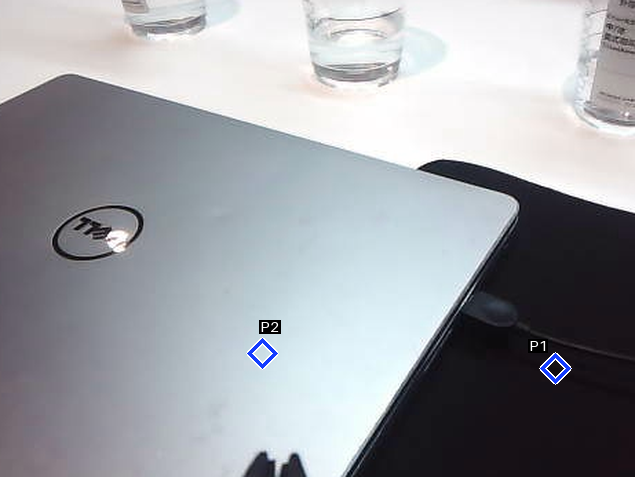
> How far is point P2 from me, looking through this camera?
Estimated at 0.232 meters.
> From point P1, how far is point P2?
~0.112 meters
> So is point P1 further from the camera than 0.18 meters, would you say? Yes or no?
yes
